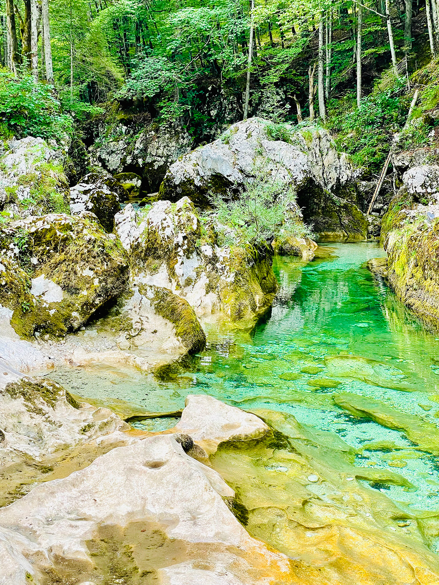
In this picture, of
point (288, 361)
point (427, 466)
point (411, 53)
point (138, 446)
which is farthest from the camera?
point (411, 53)

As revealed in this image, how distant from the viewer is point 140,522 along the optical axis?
2.58 m

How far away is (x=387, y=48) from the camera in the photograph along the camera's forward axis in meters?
26.1

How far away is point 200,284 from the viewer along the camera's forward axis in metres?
9.33

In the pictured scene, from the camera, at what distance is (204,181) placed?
60.7 ft

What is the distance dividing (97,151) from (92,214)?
866 inches

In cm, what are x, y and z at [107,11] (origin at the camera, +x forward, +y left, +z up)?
(3008, 854, 2142)

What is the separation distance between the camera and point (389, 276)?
11930 millimetres

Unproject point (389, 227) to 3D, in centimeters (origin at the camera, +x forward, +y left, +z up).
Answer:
(1631, -702, 267)

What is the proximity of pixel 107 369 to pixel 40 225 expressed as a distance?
3.24 meters

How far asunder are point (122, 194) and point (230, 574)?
19663 millimetres

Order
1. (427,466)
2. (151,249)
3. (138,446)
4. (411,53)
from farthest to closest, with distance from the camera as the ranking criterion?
(411,53), (151,249), (427,466), (138,446)

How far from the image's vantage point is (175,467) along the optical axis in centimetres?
288

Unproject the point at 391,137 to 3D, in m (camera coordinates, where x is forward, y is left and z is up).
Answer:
(22.11, -9.64, 8.68)

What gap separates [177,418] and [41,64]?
3114 cm

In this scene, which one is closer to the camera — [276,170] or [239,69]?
[276,170]

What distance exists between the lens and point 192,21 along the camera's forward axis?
2580 centimetres

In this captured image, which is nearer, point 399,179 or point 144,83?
point 399,179

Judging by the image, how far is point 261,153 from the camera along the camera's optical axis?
1841 cm

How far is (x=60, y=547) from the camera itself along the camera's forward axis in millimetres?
2176

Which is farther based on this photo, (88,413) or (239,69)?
(239,69)

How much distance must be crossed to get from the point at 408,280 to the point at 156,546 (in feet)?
32.2

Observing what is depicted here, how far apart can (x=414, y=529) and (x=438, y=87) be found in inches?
865
